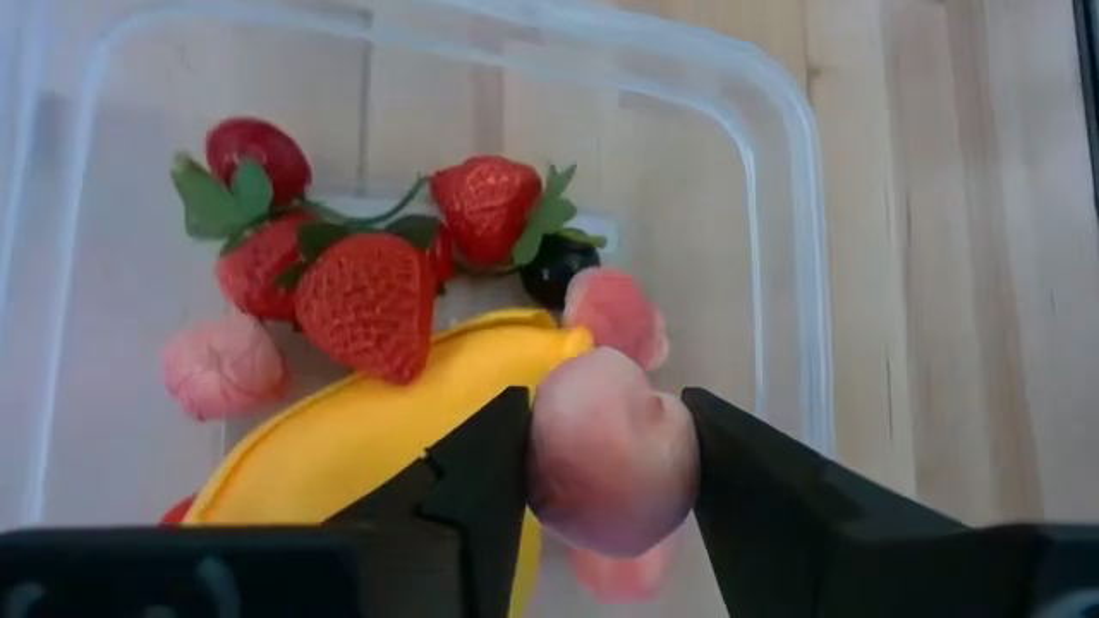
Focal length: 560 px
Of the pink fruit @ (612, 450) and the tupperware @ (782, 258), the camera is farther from the tupperware.
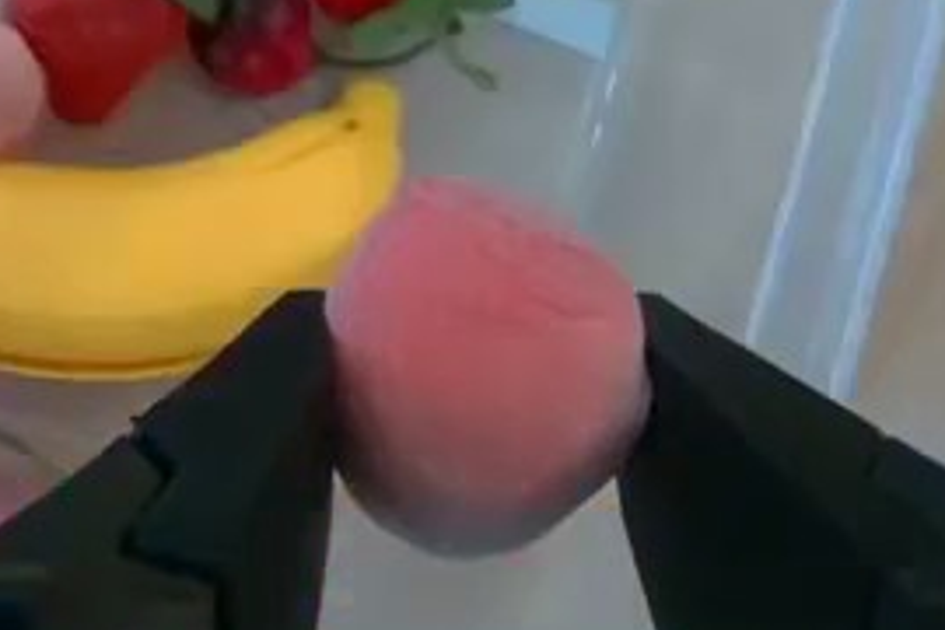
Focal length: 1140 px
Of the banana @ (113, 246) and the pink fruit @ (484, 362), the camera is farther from the banana.
